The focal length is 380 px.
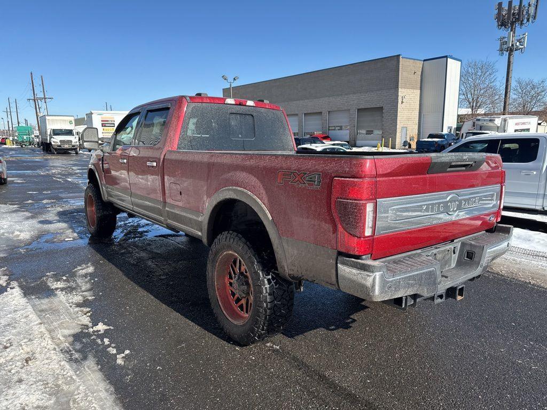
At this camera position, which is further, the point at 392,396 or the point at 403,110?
the point at 403,110

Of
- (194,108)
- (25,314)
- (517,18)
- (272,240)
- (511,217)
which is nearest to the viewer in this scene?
(272,240)

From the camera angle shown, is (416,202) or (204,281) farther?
(204,281)

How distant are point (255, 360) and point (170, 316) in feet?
3.71

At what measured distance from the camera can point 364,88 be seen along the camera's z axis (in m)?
40.2

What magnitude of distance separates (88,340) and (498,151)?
332 inches

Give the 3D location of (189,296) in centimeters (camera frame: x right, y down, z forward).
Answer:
(-92, 100, 411)

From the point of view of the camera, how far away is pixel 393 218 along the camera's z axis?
237 cm

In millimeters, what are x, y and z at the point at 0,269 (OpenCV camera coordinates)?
(-3610, 859, 4973)

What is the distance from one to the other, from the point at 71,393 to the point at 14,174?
1941 cm

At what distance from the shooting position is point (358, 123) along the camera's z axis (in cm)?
4203

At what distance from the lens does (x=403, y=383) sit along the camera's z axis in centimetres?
266

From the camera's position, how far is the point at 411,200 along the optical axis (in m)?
2.44

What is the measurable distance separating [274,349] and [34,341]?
201 centimetres

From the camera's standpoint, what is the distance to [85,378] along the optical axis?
267 cm

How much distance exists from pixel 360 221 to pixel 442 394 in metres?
1.39

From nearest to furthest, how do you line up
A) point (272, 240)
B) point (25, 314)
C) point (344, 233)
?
point (344, 233), point (272, 240), point (25, 314)

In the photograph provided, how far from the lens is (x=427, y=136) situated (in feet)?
131

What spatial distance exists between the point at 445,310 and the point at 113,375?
3.09 metres

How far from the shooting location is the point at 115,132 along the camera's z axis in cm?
576

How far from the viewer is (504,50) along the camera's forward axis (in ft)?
107

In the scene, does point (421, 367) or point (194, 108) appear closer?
point (421, 367)

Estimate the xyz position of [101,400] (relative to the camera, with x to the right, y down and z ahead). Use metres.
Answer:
(-1.13, 1.28, 2.46)
